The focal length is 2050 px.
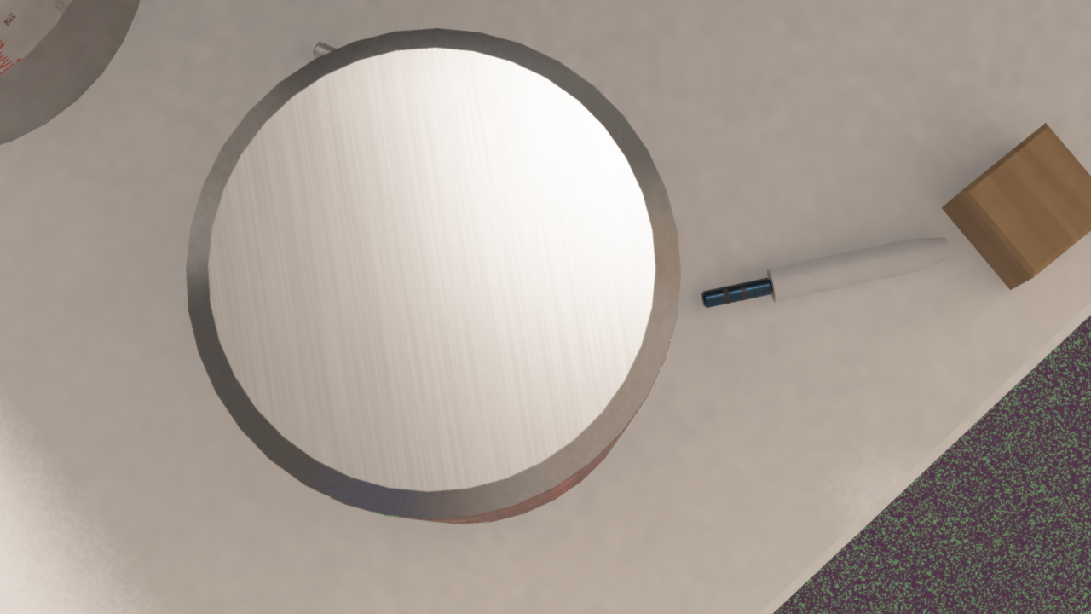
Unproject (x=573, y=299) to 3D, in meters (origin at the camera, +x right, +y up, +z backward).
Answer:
(0.004, 0.001, -0.301)

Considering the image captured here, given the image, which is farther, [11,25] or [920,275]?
[920,275]

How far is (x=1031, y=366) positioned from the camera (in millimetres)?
412

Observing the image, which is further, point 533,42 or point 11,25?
point 533,42

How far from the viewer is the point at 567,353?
0.301 m

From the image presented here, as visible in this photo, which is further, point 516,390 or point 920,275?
point 920,275

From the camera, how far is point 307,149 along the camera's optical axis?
0.304 metres

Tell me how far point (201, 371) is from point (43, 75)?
66mm

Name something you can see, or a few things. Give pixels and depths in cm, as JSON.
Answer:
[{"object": "can", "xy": [434, 275], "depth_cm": 30.2}]

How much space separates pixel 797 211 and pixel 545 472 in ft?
0.434

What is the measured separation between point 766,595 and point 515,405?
124 millimetres

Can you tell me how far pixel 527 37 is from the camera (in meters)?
0.418

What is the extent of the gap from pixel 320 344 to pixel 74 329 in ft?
0.417

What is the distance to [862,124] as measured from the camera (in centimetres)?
41.6

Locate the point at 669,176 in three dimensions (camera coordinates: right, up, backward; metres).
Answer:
(0.025, 0.027, -0.415)

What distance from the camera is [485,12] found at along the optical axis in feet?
1.374

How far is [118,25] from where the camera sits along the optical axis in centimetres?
41.0

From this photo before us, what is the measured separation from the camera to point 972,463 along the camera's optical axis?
1273mm
